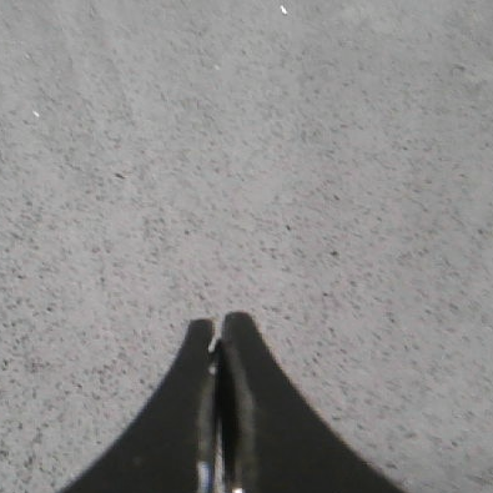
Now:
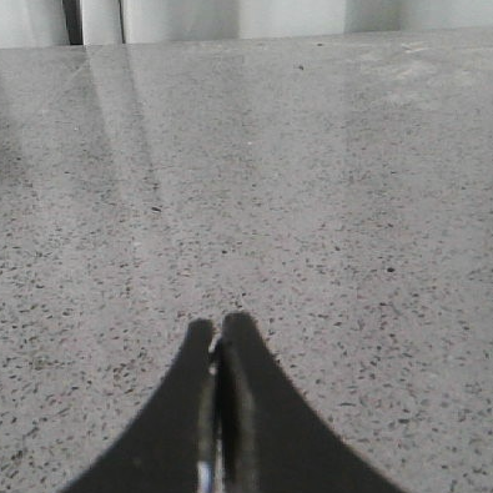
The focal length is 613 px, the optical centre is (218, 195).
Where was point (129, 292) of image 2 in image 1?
[103, 283]
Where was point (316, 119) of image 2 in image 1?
[272, 44]
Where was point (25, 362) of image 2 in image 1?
[21, 365]
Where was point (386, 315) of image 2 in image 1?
[327, 306]
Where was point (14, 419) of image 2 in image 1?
[20, 426]
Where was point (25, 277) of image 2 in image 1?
[6, 265]
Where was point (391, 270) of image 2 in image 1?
[334, 253]
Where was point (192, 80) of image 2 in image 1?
out of view
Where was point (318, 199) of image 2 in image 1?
[273, 162]
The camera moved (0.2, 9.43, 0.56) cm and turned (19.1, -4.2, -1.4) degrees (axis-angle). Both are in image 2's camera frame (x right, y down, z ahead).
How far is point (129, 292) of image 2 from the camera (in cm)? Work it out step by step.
In image 1: (103, 283)
Lens distortion: small
Corrected for the turn = (103, 283) rotated by (-19.1, 4.2, 1.4) degrees = (134, 506)
Disparity in y = 506 - 292 = 214 px
Pixels from centre = 506 - 195 = 311 px
Depth = (focal length · move down - pixels from centre · move ahead) / disparity = (613 · 9.43 - 311 · 0.56) / 214 = (5780.59 - 174.16) / 214 = 5606.43 / 214 = 26.2 cm
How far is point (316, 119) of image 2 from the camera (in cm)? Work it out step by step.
In image 1: (272, 44)
Lens distortion: small
Corrected for the turn = (272, 44) rotated by (-19.1, 4.2, 1.4) degrees = (317, 253)
Disparity in y = 253 - 119 = 134 px
Pixels from centre = 253 - 195 = 58 px
Depth = (focal length · move down - pixels from centre · move ahead) / disparity = (613 · 9.43 - 58 · 0.56) / 134 = (5780.59 - 32.48) / 134 = 5748.11 / 134 = 42.9 cm
